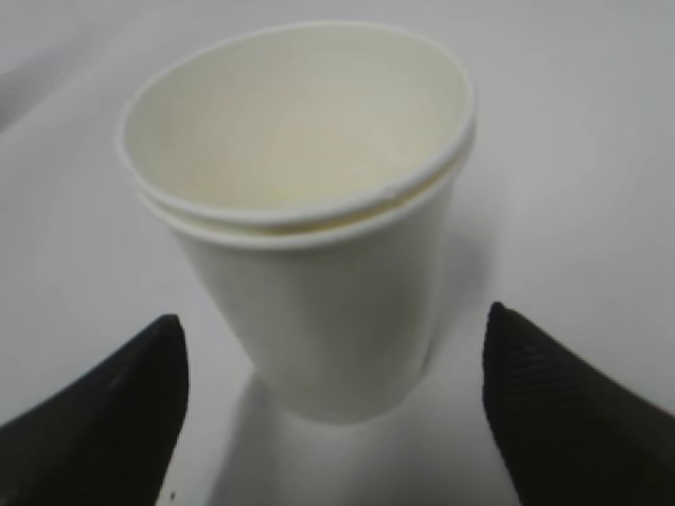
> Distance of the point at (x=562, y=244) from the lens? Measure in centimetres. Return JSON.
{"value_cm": 19.1}
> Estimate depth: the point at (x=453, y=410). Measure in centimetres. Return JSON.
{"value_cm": 15.3}
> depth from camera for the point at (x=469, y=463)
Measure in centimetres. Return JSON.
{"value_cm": 14.2}
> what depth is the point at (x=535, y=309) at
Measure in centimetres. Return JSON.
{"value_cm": 17.3}
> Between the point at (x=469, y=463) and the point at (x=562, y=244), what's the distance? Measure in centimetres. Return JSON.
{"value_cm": 9.0}
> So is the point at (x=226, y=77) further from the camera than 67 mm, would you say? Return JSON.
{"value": true}
